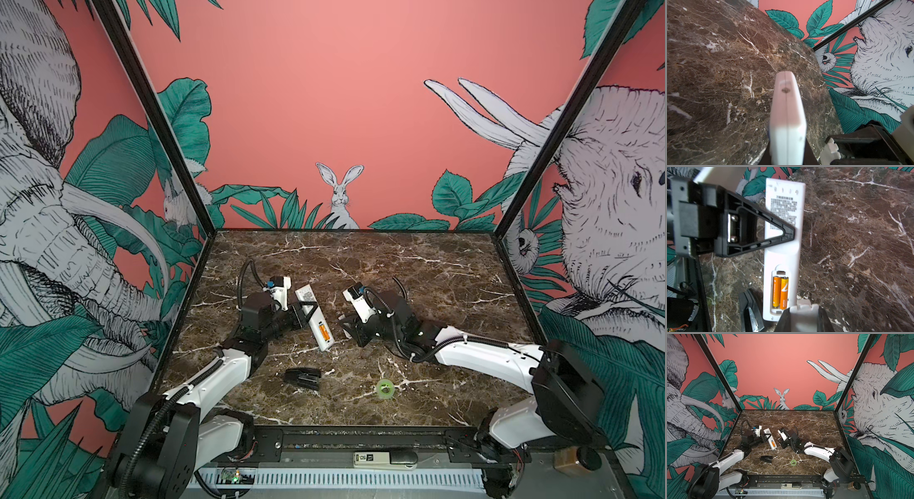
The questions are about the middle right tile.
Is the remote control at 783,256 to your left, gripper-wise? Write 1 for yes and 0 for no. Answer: 1
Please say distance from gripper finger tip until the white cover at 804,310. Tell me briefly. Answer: 1.1 cm from the fingertips.
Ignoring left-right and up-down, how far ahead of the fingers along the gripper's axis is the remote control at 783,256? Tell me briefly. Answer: About 6.4 cm.
